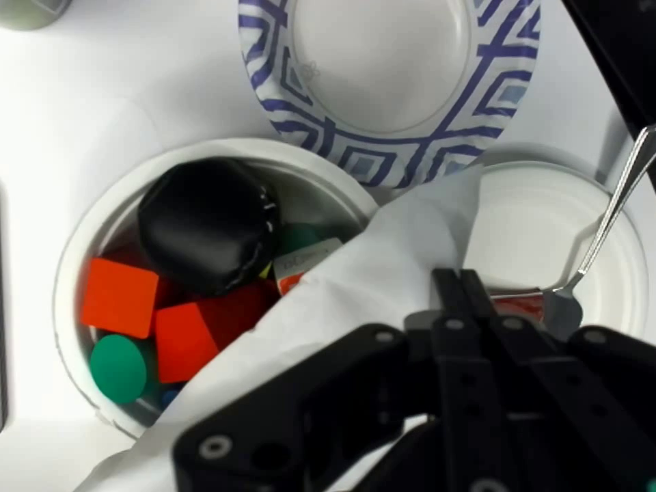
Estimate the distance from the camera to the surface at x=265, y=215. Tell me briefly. That's 19.6 centimetres.
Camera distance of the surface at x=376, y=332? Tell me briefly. Looks like 12.1 centimetres.
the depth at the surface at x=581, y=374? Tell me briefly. It's roughly 9.6 centimetres from the lens.
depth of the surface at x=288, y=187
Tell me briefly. Its depth is about 24.1 centimetres.
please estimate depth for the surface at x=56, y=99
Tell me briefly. About 24.6 centimetres from the camera.
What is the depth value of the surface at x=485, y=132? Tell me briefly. It's 25.5 centimetres away.
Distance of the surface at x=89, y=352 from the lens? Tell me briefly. I'd estimate 22.4 centimetres.
